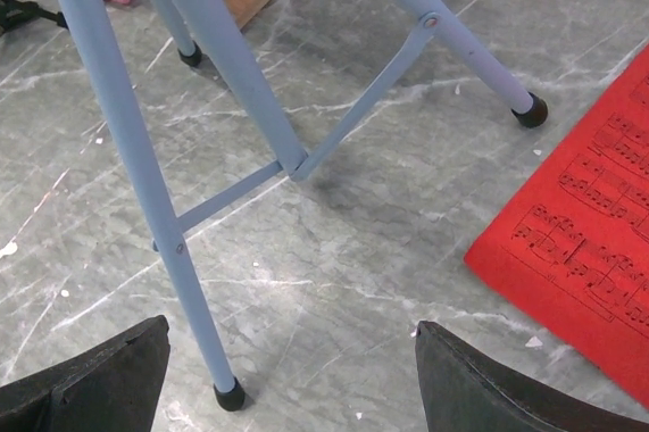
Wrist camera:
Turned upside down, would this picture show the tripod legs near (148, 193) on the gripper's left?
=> no
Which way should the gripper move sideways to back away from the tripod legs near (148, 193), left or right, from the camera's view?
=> right
